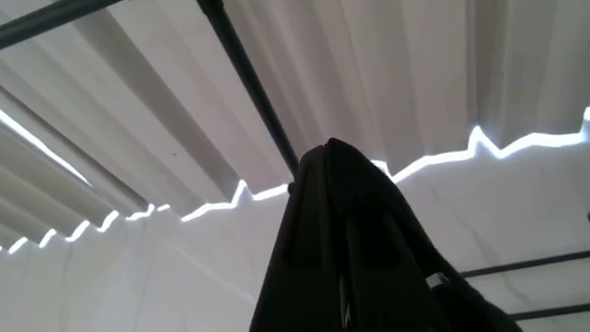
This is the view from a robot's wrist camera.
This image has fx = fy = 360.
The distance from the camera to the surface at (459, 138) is 128.6 centimetres.
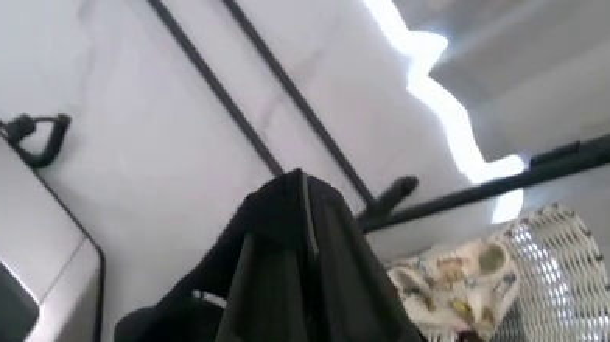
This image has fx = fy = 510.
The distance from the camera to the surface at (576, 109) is 107.9 centimetres.
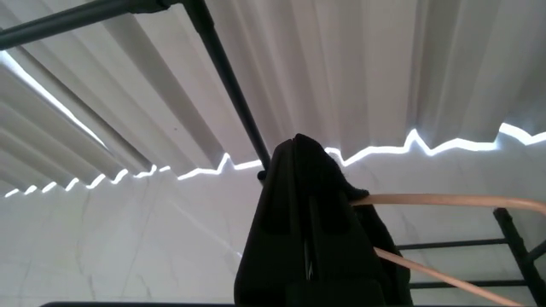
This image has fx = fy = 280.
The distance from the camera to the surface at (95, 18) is 30.6 centimetres.
